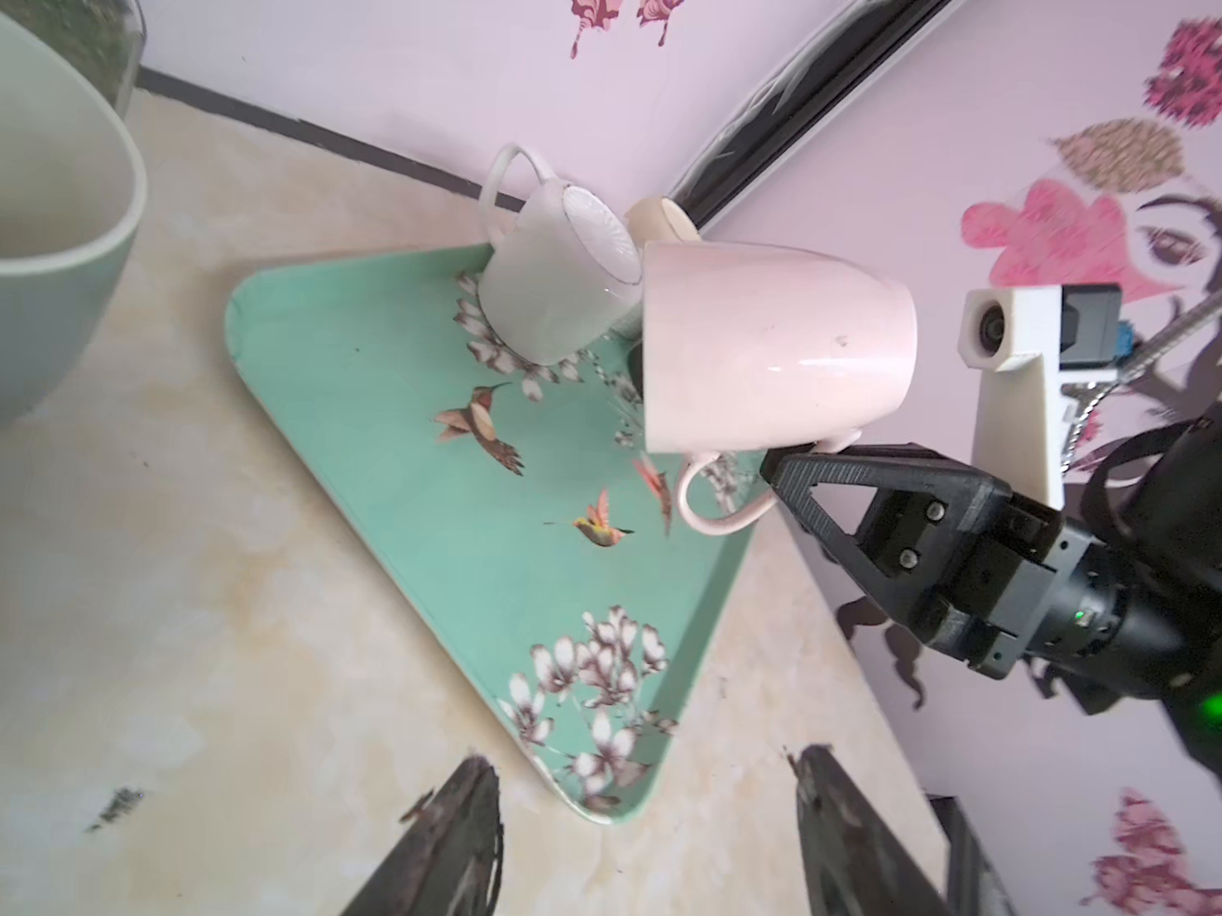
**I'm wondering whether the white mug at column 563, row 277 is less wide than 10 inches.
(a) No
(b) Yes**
b

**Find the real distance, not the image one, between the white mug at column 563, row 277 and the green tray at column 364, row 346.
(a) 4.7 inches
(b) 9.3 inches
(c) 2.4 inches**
a

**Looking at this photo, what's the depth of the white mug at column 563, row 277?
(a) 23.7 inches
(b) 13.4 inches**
b

